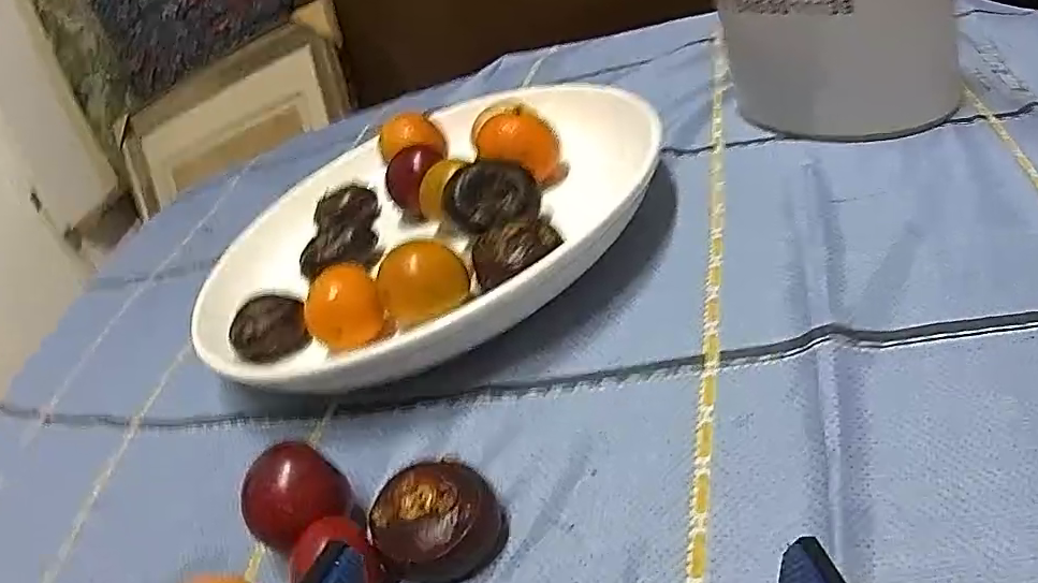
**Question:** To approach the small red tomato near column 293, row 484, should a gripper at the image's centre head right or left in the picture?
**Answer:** left

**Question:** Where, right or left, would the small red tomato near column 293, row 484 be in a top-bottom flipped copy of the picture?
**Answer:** left

